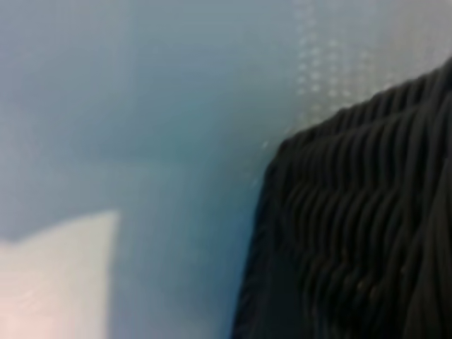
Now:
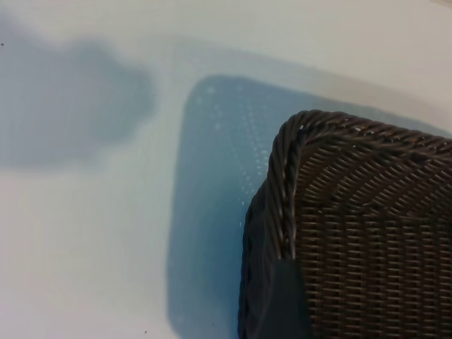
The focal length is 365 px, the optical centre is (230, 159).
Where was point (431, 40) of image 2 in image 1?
out of view
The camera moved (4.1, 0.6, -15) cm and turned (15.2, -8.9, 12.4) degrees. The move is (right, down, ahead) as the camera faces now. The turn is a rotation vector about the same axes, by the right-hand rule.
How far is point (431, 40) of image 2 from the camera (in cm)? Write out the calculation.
Match in image 1: out of view, so can't triangulate
Depth by eye: about 29.2 cm
